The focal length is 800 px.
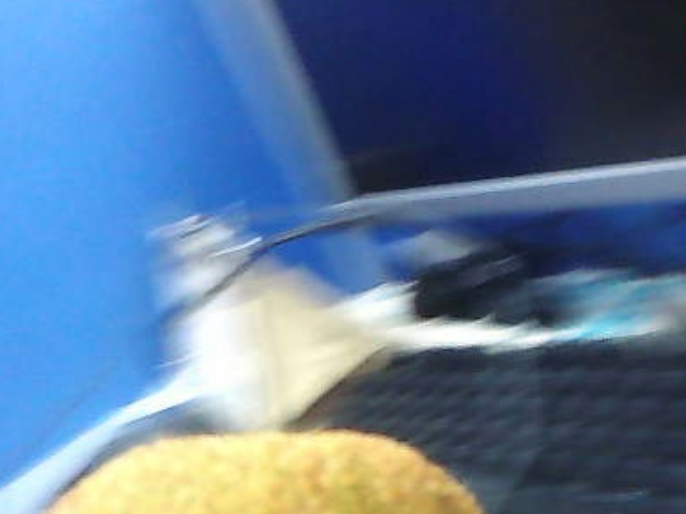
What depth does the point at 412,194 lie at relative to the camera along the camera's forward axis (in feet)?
1.459

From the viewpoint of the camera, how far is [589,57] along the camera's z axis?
1.119 ft

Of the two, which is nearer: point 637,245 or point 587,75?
point 587,75

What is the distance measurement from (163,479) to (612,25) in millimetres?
302

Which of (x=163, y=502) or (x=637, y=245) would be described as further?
(x=637, y=245)

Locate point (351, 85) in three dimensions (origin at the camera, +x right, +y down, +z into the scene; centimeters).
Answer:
(0.5, -9.5, 45.7)

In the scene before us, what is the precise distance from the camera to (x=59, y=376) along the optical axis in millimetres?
603

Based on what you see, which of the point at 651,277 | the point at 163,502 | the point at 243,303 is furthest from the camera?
the point at 243,303

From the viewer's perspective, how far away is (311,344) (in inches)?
22.34

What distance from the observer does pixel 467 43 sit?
15.14 inches

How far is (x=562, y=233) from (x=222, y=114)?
286 millimetres

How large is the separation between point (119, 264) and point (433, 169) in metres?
0.292

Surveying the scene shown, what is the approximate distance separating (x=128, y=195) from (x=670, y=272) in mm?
392

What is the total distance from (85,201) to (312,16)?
24.4 cm

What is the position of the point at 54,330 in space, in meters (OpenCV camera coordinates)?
(-0.210, 0.054, 0.598)

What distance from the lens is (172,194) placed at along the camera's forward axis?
642 mm

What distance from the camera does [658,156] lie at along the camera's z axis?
0.337 meters

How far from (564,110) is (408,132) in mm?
100

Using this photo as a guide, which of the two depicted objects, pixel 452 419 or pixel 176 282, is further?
pixel 176 282

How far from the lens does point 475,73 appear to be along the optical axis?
0.389 m

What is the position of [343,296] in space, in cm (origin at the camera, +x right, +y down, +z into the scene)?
(0.0, 3.7, 73.7)

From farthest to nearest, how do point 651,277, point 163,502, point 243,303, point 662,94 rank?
point 243,303 → point 651,277 → point 662,94 → point 163,502

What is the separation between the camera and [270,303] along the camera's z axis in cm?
58.6
